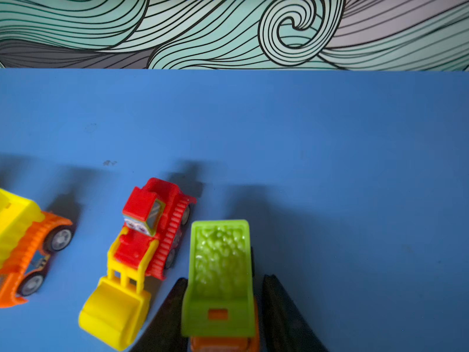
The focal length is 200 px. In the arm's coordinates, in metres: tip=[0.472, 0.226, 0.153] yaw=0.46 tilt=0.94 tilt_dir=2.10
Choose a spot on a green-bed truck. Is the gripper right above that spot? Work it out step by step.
Green-bed truck: pixel (219, 268)
Spot straight below the gripper: (223, 286)
Gap right in the picture ≈ 0.001 m
Gap up in the picture ≈ 0.006 m
Picture right, in the arm's axes = (cos(yaw), sin(yaw)) = (cos(0.46), sin(0.46)) = (0.896, 0.444)
Picture up, in the arm's axes = (-sin(yaw), cos(yaw)) = (-0.444, 0.896)
Move = gap right · picture right + gap up · picture up = 0.001 · (0.896, 0.444) + 0.006 · (-0.444, 0.896) = (-0.002, 0.006) m
New position = tip + move = (0.472, 0.226) + (-0.002, 0.006) = (0.470, 0.232) m
Distance to move = √((-0.002)² + 0.006²) = 0.006 m
Lined up (within 0.02 m)? 0.006 < 0.02, so yes
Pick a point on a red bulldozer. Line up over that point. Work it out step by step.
Red bulldozer: pixel (149, 225)
Spot straight below the gripper: (223, 286)
Gap right in the picture ≈ -0.034 m
Gap up in the picture ≈ 0.024 m
Picture right, in the arm's axes = (cos(yaw), sin(yaw)) = (cos(0.46), sin(0.46)) = (0.896, 0.444)
Picture up, in the arm's axes = (-sin(yaw), cos(yaw)) = (-0.444, 0.896)
Move = gap right · picture right + gap up · picture up = -0.034 · (0.896, 0.444) + 0.024 · (-0.444, 0.896) = (-0.041, 0.006) m
New position = tip + move = (0.472, 0.226) + (-0.041, 0.006) = (0.431, 0.232) m
Distance to move = √((-0.041)² + 0.006²) = 0.041 m
Lined up before the move (within 0.02 m)? 0.041 ≥ 0.02, so no
